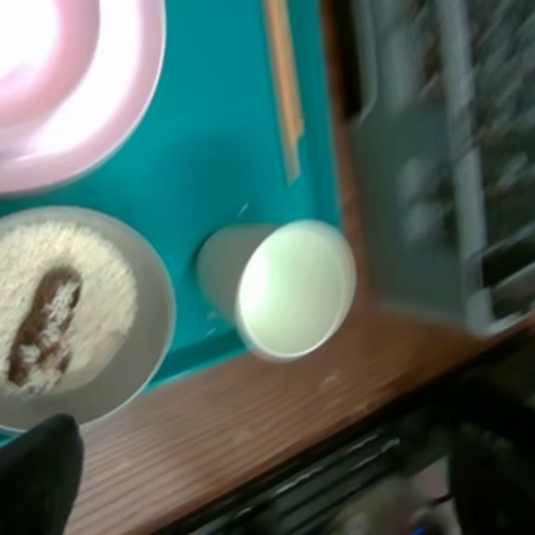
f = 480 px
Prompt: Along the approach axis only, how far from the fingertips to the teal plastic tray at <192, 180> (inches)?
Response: 9.4 inches

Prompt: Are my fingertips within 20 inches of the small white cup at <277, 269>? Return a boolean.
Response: true

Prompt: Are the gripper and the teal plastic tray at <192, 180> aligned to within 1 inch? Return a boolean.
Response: false

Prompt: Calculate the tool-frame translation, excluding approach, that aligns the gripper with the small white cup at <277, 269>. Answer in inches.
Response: right 0.2 inches, down 1.9 inches

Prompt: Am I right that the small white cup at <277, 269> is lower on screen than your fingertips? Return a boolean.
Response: false

